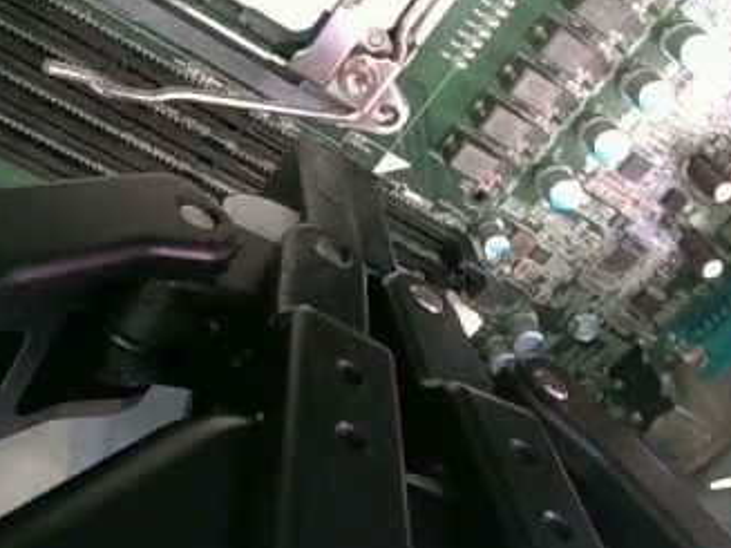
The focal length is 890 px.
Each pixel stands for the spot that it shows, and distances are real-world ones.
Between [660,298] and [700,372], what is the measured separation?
0.02m

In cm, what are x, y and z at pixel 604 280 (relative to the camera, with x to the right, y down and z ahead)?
(6.2, 0.2, 24.0)

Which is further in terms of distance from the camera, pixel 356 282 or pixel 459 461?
pixel 356 282

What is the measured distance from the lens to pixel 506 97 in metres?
0.20

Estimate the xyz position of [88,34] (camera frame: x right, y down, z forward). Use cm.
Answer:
(-5.9, -5.1, 18.1)

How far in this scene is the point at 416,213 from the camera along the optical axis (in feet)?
0.71

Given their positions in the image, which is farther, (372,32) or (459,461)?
(372,32)

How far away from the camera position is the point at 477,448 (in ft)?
0.31

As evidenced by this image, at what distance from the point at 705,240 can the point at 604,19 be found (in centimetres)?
7.0

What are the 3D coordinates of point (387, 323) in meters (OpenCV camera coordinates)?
(0.003, 0.007, 0.121)

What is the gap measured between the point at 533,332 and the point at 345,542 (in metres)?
0.17

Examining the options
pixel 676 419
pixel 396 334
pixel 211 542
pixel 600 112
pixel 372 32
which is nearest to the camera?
pixel 211 542

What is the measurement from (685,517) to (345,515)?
0.05 metres

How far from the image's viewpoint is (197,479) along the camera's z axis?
3.10 inches

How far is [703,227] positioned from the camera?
23.4 centimetres

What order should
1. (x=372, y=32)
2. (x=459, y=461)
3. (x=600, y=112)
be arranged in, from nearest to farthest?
(x=459, y=461) → (x=372, y=32) → (x=600, y=112)

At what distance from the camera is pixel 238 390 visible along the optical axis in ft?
0.33

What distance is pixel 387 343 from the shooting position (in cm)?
11.9

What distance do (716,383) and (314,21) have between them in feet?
0.48

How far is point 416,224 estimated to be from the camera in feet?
0.71

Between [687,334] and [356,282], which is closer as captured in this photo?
[356,282]

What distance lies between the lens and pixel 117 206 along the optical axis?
0.10m

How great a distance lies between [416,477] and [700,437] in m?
0.16
